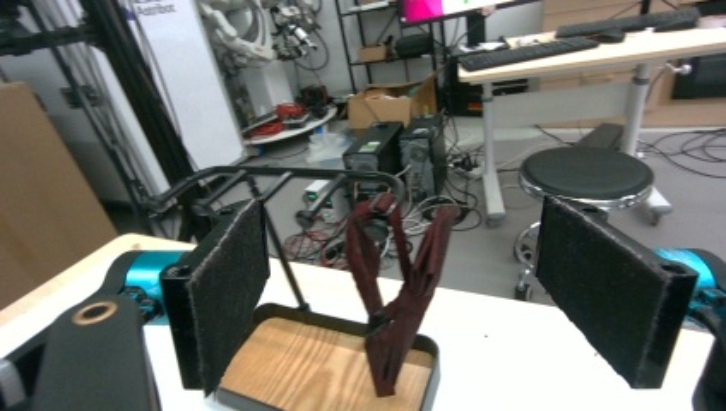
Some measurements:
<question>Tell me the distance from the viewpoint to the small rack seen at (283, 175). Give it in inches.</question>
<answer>About 10.4 in</answer>
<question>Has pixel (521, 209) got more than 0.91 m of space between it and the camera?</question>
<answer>Yes</answer>
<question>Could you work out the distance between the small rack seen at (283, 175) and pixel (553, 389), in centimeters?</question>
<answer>About 26.5 cm</answer>
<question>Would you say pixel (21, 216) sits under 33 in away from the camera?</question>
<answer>No</answer>
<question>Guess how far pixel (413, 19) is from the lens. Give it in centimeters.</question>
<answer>About 143.6 cm</answer>
